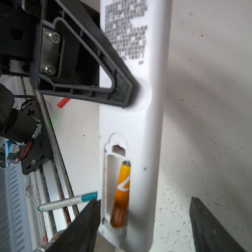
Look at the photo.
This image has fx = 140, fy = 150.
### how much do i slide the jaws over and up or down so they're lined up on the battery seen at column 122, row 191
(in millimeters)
left 14, up 6

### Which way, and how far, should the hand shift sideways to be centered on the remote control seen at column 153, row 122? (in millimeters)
right 6

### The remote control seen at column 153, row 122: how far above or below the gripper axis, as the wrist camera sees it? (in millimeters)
up 50

